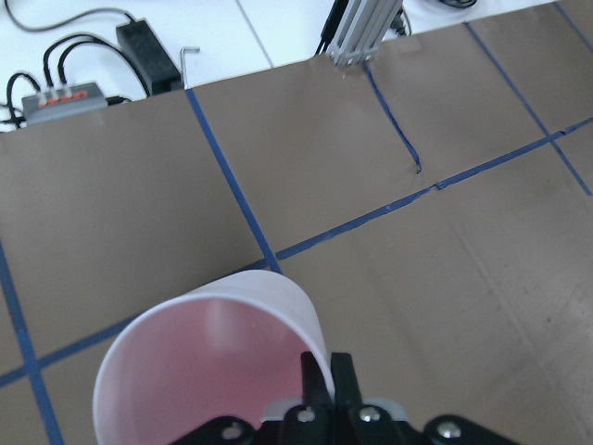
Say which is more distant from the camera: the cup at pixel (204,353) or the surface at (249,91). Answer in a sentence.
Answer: Depth comparison of the cup at pixel (204,353) and the surface at (249,91): the farther is the surface at (249,91).
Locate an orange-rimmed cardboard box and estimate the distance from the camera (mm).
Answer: I don't see the orange-rimmed cardboard box anywhere in the frame.
